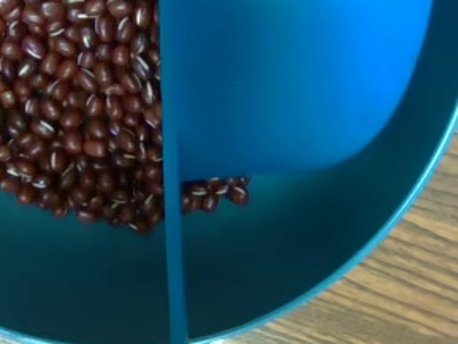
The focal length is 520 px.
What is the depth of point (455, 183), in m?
0.226
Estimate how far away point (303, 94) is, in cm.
15.2
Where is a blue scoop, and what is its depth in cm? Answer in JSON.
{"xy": [293, 2], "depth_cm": 14.6}
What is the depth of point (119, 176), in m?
0.170
